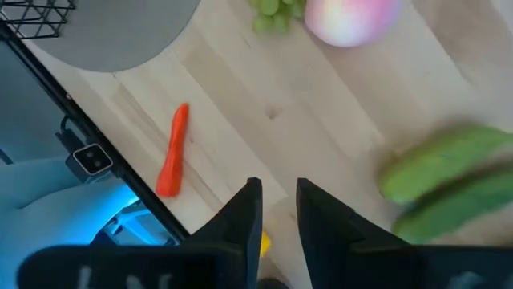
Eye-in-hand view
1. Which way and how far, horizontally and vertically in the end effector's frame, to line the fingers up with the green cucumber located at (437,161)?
Shift 169 mm right and 50 mm down.
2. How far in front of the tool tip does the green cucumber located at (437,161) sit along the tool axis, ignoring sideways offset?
137 mm ahead.
